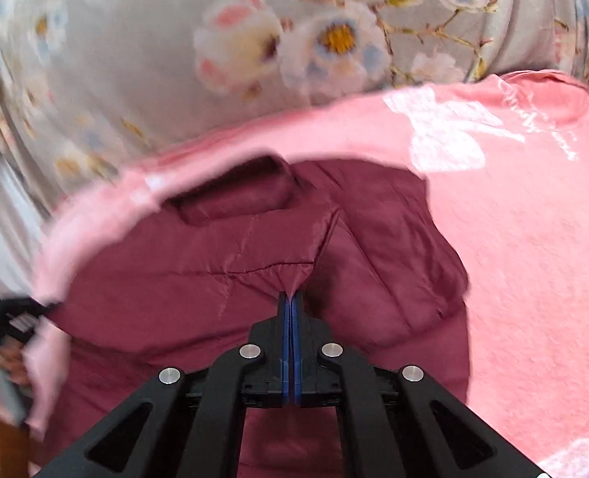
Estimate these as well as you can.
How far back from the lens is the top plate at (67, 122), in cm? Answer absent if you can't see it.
absent

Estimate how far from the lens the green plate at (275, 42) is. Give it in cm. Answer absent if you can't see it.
absent

What depth does the camera see the floral-sheeted bed at (164, 61) at, in cm? Answer absent if you can't see it.
34.8cm

